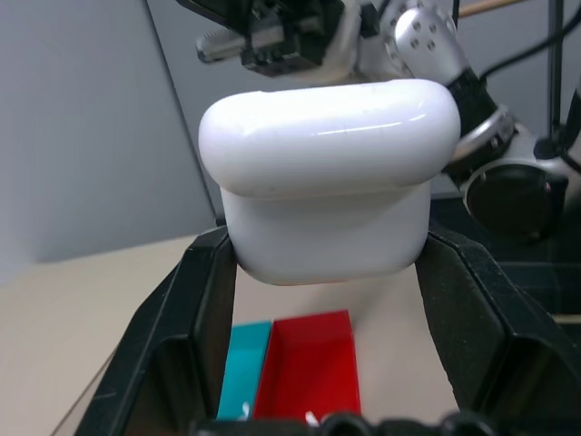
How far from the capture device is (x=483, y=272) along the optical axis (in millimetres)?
68

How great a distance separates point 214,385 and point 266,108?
5.4 cm

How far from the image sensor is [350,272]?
89 mm

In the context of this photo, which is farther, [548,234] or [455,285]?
[548,234]

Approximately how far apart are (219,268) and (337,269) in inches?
1.16

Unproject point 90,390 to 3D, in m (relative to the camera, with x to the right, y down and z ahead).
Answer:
(-0.198, 0.169, 0.347)

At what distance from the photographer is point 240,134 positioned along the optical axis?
0.218 ft

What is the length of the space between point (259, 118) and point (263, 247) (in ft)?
0.104

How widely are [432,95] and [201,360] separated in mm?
65

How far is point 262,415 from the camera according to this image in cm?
25.4

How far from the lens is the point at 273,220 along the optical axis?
0.269 feet

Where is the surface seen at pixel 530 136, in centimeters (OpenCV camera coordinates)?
(18.1, -6.3, 26.4)

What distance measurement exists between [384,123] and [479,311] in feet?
0.126

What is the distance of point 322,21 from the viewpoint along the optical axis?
0.188 m

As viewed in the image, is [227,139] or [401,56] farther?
[401,56]

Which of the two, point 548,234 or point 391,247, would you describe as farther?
point 548,234

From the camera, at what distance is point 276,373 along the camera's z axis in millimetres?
299

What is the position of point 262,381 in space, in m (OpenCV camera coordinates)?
(-0.021, 0.124, 0.271)

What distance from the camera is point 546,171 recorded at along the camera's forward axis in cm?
24.7

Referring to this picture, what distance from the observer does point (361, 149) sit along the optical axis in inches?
2.64
